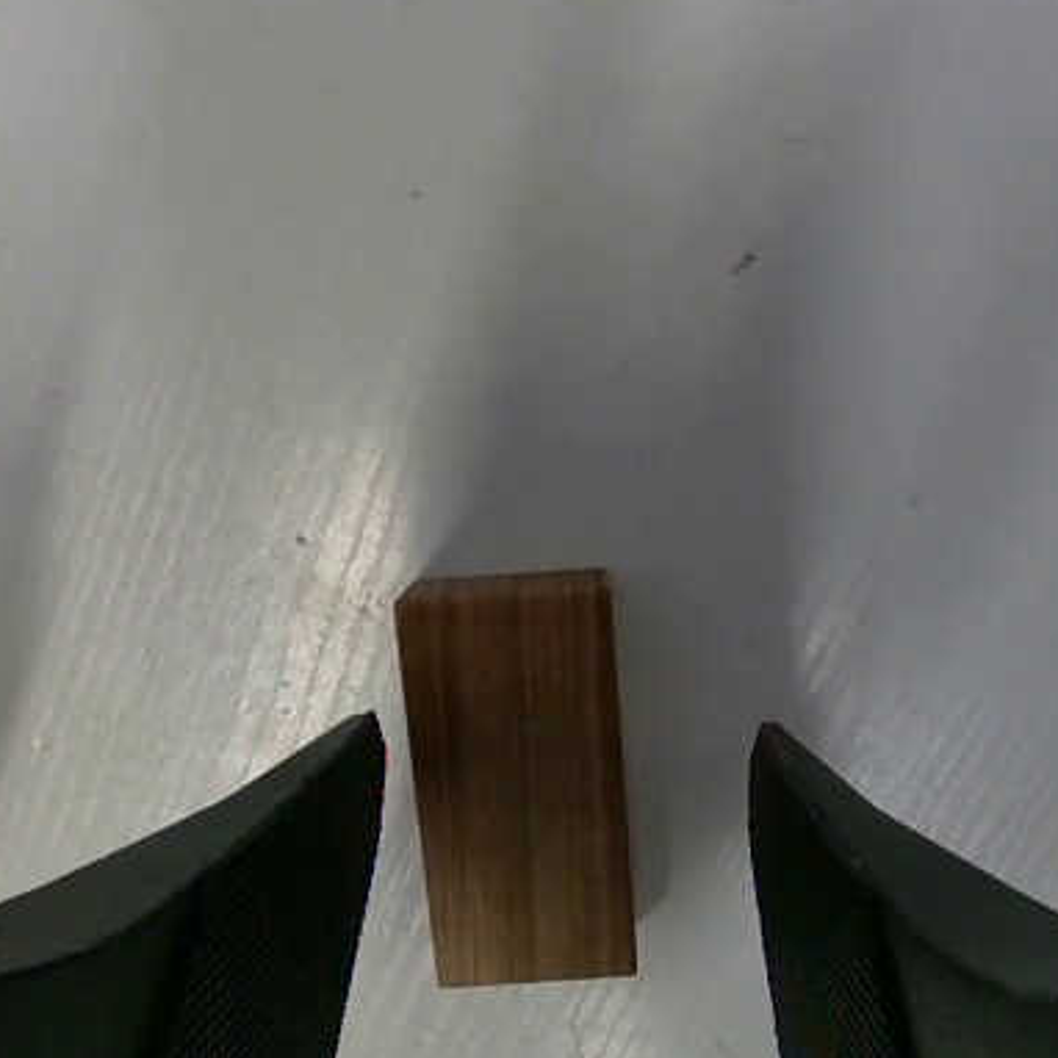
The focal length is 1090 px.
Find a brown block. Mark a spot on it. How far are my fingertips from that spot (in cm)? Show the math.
Where the fingertips would meet: at (559, 740), depth ≈ 14.9 cm
Brown block: at (510, 674), depth ≈ 15.0 cm
Forward = object depth − fingertip depth = 15.0 − 14.9 = 0.1 cm
Right of the fingertips ≈ -0.7 cm
Down from the fingertips ≈ -0.9 cm
Total distance = √(forward² + right² + down²) = √(0.1² + (-0.7)² + (-0.9)²) = 1.1 cm
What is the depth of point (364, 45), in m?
0.145
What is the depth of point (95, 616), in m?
0.163
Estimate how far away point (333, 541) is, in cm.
16.0
